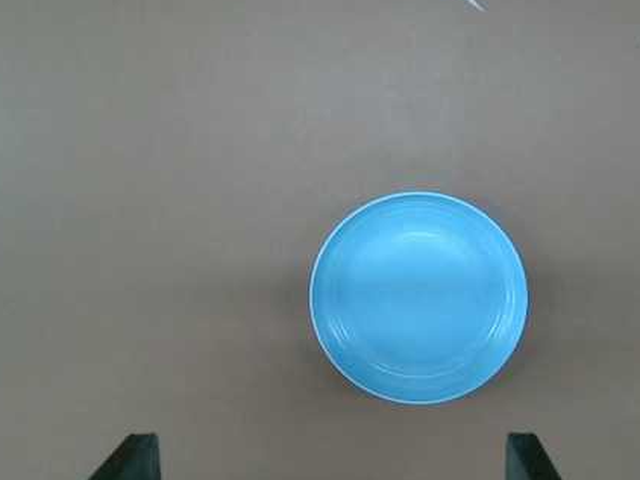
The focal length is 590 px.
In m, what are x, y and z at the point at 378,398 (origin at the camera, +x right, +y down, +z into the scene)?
(0.057, 0.155, 0.572)

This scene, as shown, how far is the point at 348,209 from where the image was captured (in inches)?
21.88

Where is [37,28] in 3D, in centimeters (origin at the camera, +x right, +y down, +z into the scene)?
(-26.9, -20.3, 57.7)

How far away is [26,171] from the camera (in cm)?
59.5

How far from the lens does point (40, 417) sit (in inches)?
24.48

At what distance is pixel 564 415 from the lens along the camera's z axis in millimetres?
549

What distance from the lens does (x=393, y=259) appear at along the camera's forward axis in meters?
0.55

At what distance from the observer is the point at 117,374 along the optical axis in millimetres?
605

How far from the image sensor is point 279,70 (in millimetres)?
550

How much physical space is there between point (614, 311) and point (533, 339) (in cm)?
8.1

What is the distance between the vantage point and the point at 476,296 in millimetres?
541

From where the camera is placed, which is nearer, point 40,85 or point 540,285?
point 540,285

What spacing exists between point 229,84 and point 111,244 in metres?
0.20

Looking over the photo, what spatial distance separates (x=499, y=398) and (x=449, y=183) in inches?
8.38

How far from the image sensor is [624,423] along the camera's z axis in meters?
0.54

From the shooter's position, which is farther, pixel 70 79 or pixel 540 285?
pixel 70 79

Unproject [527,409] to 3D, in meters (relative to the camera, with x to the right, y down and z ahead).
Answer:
(0.199, 0.164, 0.553)

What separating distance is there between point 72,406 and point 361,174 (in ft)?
1.23

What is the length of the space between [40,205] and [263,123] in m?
0.23

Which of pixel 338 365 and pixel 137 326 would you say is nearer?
pixel 338 365

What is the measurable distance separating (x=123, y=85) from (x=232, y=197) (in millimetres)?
149
